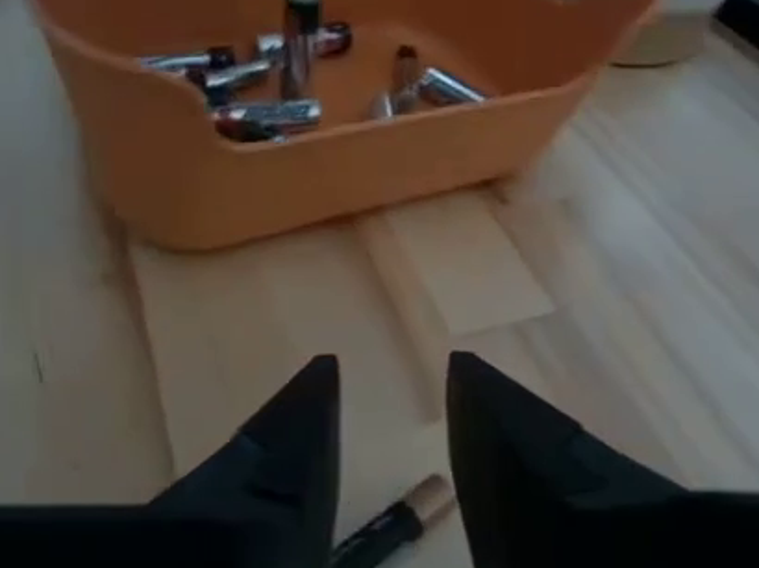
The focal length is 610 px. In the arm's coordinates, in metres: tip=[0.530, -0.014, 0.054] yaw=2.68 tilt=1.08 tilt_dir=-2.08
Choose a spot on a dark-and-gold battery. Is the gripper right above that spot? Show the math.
Dark-and-gold battery: pixel (387, 526)
Where the gripper would land: (339, 506)
Offset right in the image ≈ 0.010 m
Offset up in the image ≈ -0.007 m
Image right, in the arm's axes = (cos(yaw), sin(yaw)) = (cos(2.68), sin(2.68)) = (-0.895, 0.445)
Image up, in the arm's axes = (-sin(yaw), cos(yaw)) = (-0.445, -0.895)
Move = offset right × image right + offset up × image up = 0.010 × (-0.895, 0.445) + (-0.007) × (-0.445, -0.895) = (-0.006, 0.011) m
Goal = tip + move = (0.530, -0.014) + (-0.006, 0.011) = (0.524, -0.003) m
Length of the move = √((-0.006)² + 0.011²) = 0.013 m
Lined up (within 0.02 m)? 0.013 < 0.02, so yes
